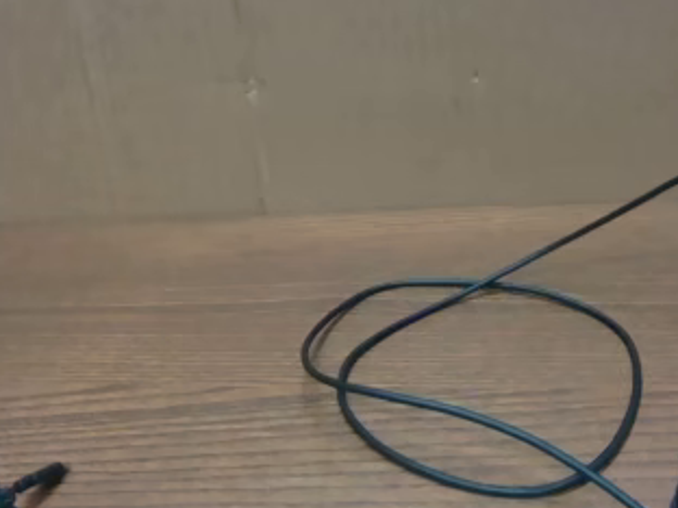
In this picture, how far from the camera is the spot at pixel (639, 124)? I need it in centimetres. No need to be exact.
59
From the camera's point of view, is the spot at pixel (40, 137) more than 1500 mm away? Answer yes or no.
No
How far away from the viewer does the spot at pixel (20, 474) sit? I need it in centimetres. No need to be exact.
37
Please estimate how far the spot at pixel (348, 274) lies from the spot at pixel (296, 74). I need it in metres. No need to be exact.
0.19
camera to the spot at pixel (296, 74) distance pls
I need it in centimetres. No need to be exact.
61
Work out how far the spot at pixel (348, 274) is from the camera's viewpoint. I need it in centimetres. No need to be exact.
54
